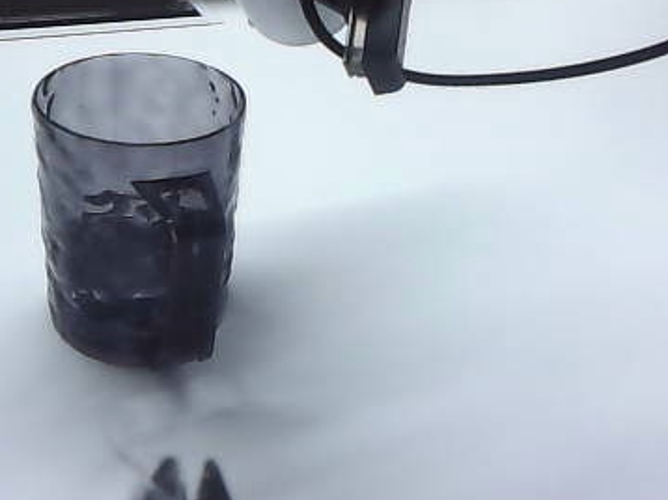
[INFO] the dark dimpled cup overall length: 119 mm
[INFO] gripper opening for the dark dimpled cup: 68 mm
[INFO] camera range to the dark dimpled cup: 306 mm
